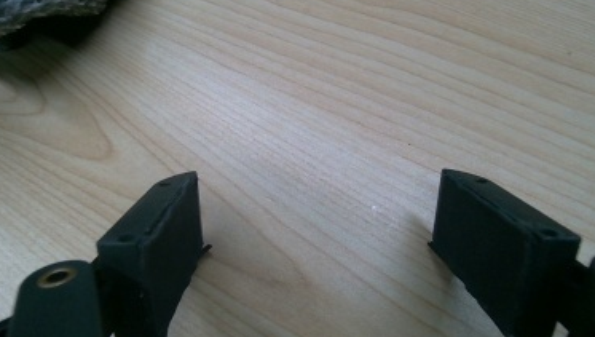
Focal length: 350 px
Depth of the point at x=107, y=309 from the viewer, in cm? 6.3 centimeters
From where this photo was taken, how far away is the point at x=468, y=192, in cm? 8.2 centimeters
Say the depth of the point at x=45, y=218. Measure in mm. 125 millimeters
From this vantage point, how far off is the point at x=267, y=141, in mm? 134 millimeters
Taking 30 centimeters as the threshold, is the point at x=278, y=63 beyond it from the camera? no
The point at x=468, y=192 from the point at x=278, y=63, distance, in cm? 9.9 centimeters
